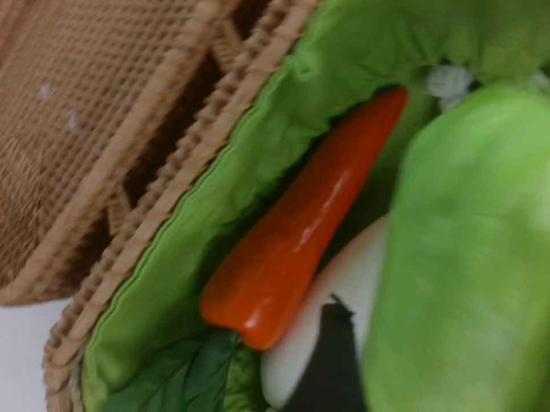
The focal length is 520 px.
From where this photo was taken, how far away is the white radish at x=356, y=269? Round it. 0.22 m.
Point x=254, y=93 is how far from the camera? Round it. 0.18 m.
Okay, point x=204, y=143 versus point x=266, y=205: which one's closer to the camera? Point x=204, y=143.
How long would a straight line from point x=293, y=375 to point x=340, y=253 be? Round it. 0.06 m.
Need depth of point x=362, y=282 from the camera. Round it. 0.22 m.
If I'm looking through this camera, how far away is point x=293, y=375? Round it. 0.23 m.
